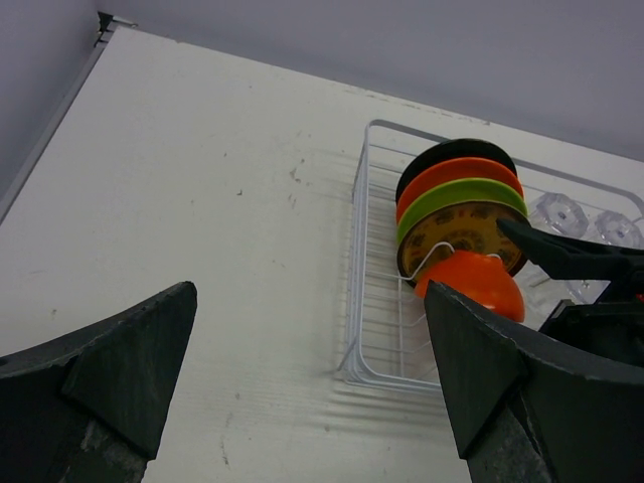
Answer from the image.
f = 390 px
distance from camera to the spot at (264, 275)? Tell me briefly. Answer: 45.0 cm.
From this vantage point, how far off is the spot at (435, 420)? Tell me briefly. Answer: Roughly 41.5 cm from the viewpoint.
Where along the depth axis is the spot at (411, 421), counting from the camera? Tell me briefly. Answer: It's about 40.8 cm away.
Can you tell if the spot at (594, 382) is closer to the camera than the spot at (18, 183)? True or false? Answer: True.
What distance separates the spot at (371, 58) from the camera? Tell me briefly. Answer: 66.7 cm, roughly.
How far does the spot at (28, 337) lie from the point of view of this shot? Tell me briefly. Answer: Somewhere near 35.5 cm.
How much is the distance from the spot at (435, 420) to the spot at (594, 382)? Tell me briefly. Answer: Looks like 39.6 cm.
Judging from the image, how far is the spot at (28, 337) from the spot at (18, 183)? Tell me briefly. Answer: Looks like 18.7 cm.
